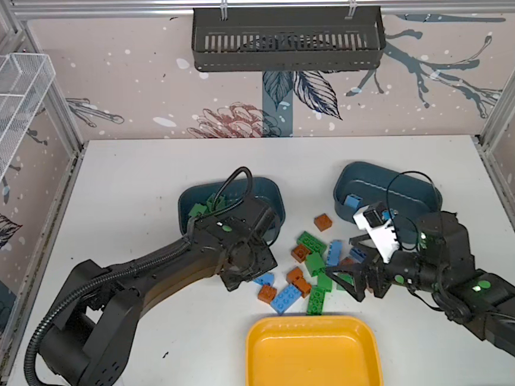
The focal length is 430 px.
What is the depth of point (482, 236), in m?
1.047
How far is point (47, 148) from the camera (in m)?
1.161
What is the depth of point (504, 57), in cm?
109.2
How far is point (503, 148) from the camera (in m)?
1.250
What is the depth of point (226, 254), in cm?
63.9
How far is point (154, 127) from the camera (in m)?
1.255
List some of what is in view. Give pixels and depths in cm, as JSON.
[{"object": "yellow plastic tray", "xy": [295, 363], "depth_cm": 84.5}, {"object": "black hanging wire basket", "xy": [257, 39], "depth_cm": 110.0}]
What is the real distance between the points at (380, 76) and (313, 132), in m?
0.244
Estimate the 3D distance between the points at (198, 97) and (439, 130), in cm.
71.1
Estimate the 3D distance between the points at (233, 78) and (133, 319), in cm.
80.0
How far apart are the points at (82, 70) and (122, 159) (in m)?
0.262
